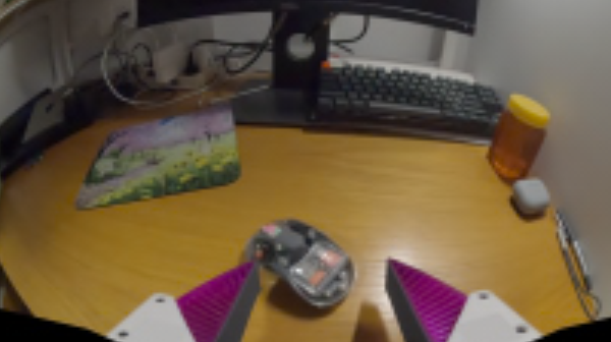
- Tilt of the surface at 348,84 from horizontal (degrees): 14°
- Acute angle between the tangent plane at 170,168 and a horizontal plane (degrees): 1°
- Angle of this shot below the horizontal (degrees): 40°
